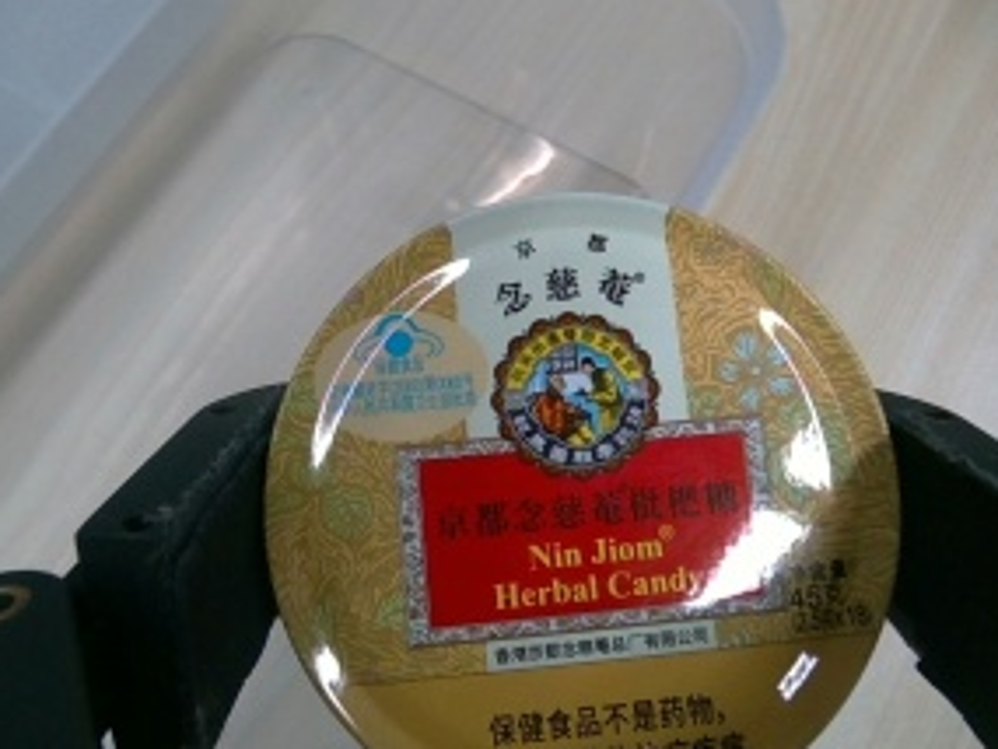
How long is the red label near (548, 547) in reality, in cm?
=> About 3.4 centimeters.
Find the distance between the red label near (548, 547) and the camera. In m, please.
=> About 0.079 meters.
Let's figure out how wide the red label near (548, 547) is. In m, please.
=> About 0.014 meters.
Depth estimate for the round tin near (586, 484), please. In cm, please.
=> About 8.0 centimeters.
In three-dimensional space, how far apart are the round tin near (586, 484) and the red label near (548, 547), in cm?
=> About 0.8 centimeters.
